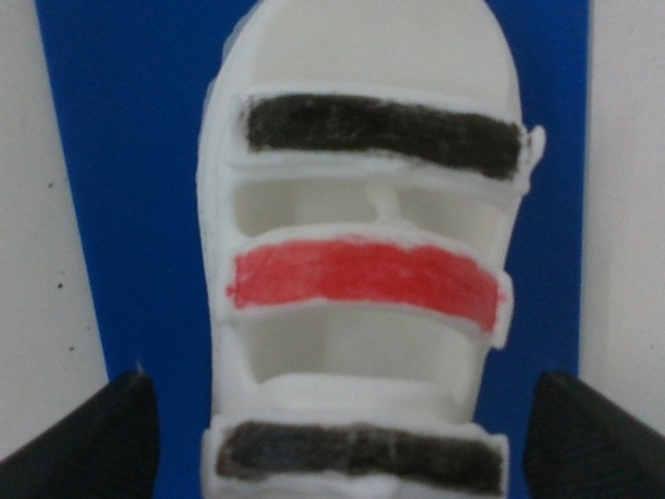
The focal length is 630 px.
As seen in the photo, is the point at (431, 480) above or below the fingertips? below
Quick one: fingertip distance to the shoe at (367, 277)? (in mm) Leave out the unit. 42
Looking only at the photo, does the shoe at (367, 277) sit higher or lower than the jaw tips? higher
